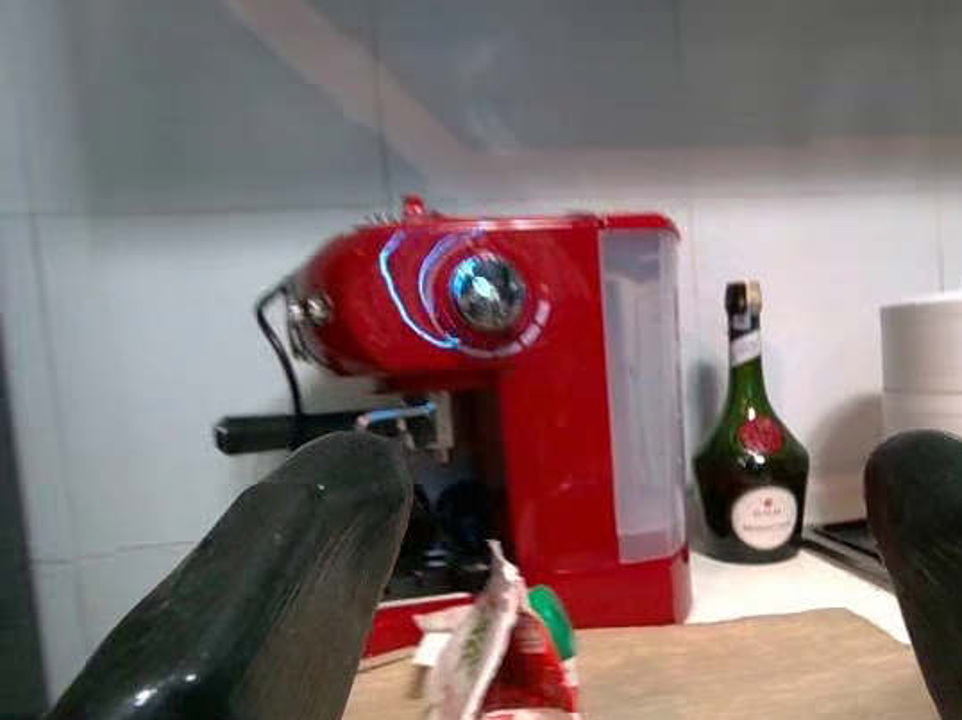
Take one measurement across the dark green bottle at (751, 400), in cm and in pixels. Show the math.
Real size ≈ 22.9 cm
Opposite edges: (751, 283), (751, 561)
Size in pixels = 561 - 283 = 278 px
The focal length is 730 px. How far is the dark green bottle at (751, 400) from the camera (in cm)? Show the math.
Depth = focal length * real size / size in pixels = 730 * 22.9 / 278 = 60.1 cm
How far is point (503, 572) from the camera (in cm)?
25.2
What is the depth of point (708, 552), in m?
0.619
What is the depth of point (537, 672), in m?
0.237
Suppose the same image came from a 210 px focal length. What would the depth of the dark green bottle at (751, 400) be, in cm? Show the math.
Depth = focal length * real size / size in pixels = 210 * 22.9 / 278 = 17.3 cm
